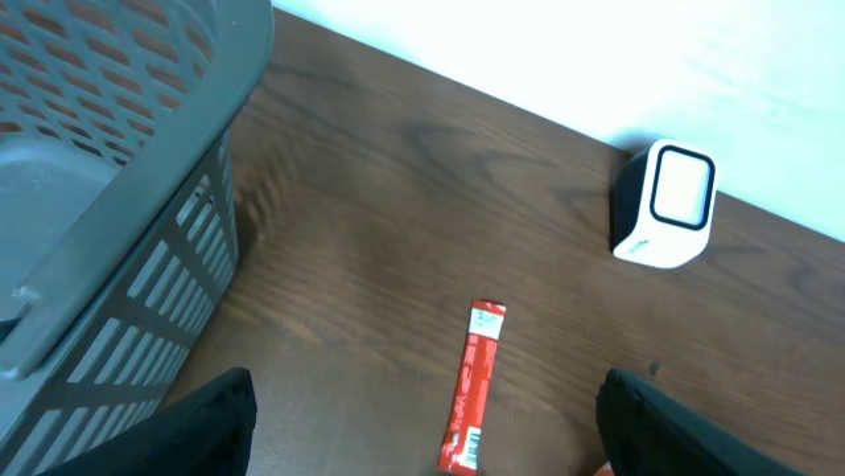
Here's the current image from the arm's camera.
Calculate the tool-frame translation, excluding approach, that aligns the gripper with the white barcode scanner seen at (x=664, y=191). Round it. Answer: It's 25 centimeters right and 8 centimeters down in the gripper's frame.
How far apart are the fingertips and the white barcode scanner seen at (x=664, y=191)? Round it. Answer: Around 45 centimeters, I'd say.
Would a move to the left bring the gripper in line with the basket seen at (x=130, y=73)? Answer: yes
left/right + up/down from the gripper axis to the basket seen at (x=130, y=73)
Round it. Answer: The alignment correction needed for the basket seen at (x=130, y=73) in the gripper frame is 17 centimeters left and 5 centimeters up.
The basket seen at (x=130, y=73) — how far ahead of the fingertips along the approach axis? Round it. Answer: 19 centimeters forward.
